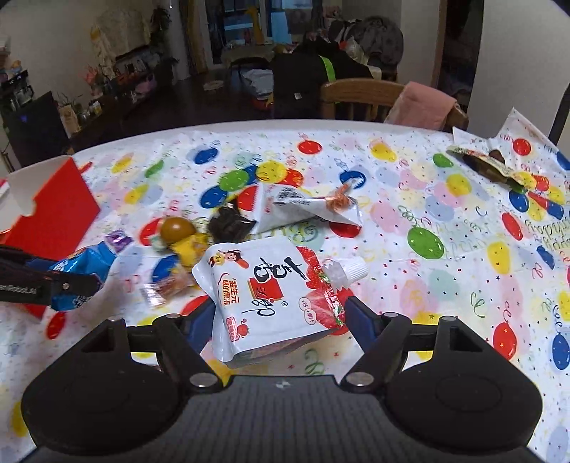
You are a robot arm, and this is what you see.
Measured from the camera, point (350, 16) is 8.5 feet away.
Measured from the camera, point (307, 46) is 5.3 feet away.
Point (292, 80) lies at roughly 5.0 feet from the camera.
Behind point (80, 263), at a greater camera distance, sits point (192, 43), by 10.8 feet.
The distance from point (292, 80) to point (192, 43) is 11.2 feet.
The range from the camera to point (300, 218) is 1.0 feet.
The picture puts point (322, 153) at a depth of 1.3 feet.
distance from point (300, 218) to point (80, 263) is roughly 0.8 feet
